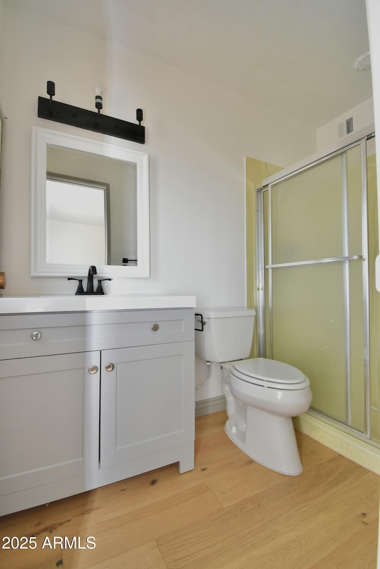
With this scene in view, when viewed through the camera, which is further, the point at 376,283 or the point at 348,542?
the point at 348,542

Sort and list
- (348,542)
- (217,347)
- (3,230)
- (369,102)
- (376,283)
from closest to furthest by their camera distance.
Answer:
(376,283) < (348,542) < (3,230) < (217,347) < (369,102)

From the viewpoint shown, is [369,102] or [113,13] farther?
[369,102]

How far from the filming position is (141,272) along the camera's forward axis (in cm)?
162

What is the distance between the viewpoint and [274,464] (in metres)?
1.28

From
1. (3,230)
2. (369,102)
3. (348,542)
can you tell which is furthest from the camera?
(369,102)

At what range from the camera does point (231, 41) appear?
1.58 m

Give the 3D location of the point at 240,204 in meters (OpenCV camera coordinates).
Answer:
(0.39, -0.61, 2.03)

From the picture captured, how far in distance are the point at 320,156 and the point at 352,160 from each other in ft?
0.67

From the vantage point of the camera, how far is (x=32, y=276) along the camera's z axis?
53.3 inches

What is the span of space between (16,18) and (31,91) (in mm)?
374

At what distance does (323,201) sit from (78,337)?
1624mm

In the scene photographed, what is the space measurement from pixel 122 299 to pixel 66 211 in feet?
2.34

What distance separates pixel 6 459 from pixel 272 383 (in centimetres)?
110

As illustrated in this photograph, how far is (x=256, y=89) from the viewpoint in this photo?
1.98m

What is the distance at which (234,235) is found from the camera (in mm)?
2002

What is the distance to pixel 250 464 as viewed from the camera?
4.36ft

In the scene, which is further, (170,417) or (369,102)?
(369,102)

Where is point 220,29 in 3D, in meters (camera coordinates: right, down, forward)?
(0.17, -1.45, 1.50)

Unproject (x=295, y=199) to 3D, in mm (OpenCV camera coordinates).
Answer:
(748, -601, 1865)

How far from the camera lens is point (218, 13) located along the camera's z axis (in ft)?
4.64

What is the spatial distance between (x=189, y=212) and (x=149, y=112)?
2.20ft

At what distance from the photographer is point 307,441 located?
5.00 feet
